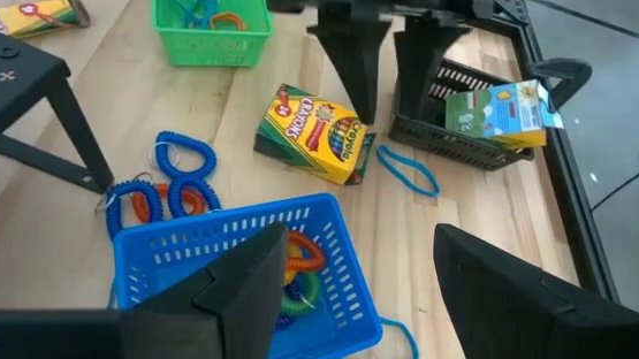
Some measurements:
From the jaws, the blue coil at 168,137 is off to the left as seen in the photo.
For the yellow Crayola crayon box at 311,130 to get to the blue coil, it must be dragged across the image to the left.
